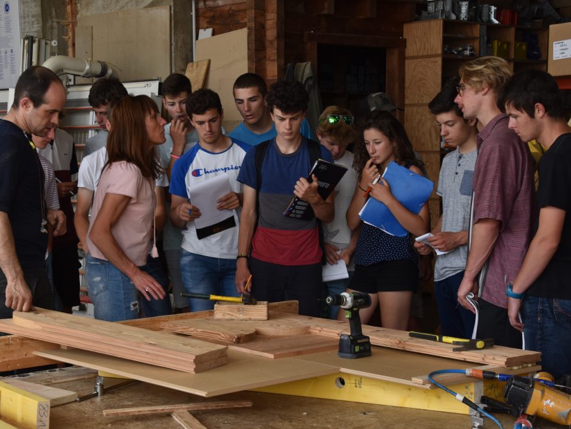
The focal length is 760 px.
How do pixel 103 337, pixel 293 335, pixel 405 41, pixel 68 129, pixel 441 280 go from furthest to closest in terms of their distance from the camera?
pixel 405 41 → pixel 68 129 → pixel 441 280 → pixel 293 335 → pixel 103 337

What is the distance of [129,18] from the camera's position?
679 cm

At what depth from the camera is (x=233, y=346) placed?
244 centimetres

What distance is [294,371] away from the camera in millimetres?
2134

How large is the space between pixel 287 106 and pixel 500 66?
1.04 meters

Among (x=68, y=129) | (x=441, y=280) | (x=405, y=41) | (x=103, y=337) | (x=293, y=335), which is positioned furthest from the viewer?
(x=405, y=41)

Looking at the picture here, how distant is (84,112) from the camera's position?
6.01 metres

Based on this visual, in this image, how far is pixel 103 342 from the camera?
223 centimetres

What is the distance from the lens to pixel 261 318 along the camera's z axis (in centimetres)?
282

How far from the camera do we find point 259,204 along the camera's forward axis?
3.77 m

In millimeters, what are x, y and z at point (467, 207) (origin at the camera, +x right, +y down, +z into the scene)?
(800, -31, 3354)

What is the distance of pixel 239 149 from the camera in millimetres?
4049

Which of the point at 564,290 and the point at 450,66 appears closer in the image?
the point at 564,290

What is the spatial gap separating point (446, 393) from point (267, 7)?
456cm

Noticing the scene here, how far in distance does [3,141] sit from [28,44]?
3.94 m

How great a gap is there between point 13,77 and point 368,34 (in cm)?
358

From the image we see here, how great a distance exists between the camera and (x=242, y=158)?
4.03 m

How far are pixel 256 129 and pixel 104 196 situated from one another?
1339mm

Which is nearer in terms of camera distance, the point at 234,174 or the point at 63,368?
the point at 63,368

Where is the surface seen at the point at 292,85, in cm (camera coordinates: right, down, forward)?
(3, -62, 365)

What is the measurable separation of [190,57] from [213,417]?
511 cm

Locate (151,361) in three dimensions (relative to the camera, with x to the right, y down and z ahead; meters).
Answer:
(-0.38, 0.41, 2.12)
